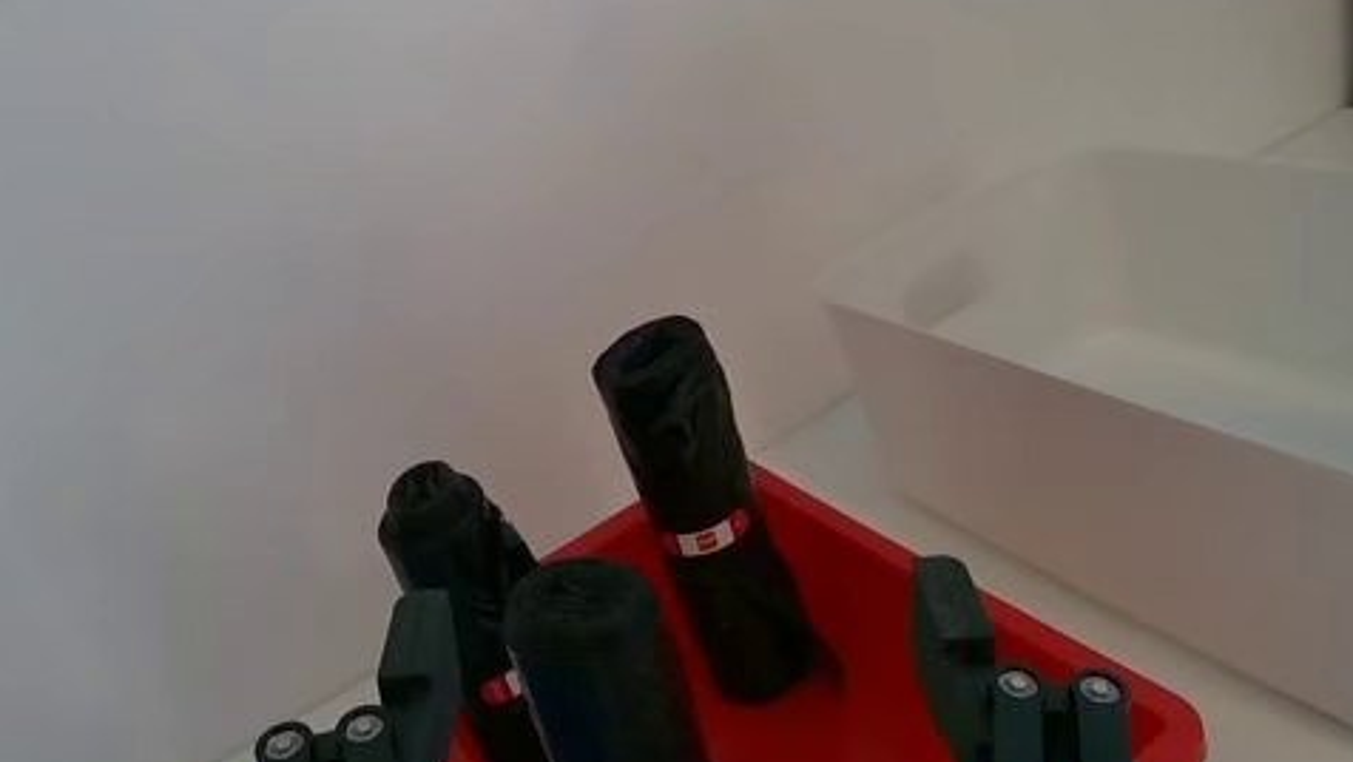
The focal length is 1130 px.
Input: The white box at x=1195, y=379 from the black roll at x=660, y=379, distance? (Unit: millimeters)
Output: About 323 mm.
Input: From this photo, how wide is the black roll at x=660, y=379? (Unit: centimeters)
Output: About 3.9 cm.
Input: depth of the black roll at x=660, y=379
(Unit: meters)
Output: About 0.394 m.
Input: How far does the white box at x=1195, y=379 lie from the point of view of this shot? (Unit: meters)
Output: About 0.563 m.
